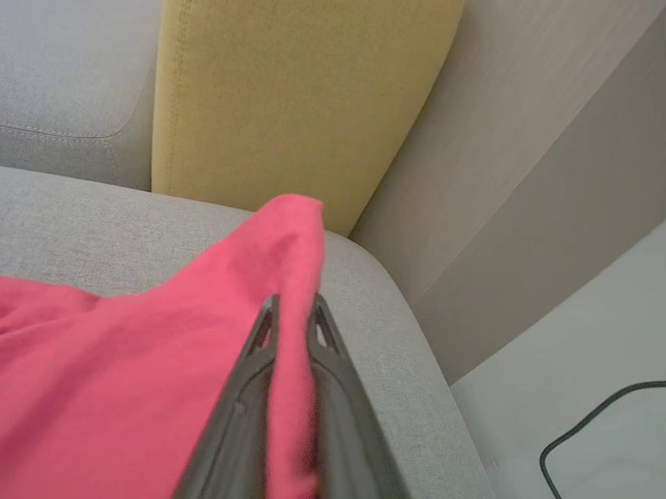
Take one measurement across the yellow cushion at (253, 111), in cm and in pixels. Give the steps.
Physical size ~ 31.1 cm
Endpoints: (155, 107), (415, 118)
Size in the image = sqrt((415 - 155)**2 + (118 - 107)**2) = 260 px
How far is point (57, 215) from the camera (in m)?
0.27
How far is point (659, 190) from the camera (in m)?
0.35
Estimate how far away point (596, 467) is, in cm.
41.7
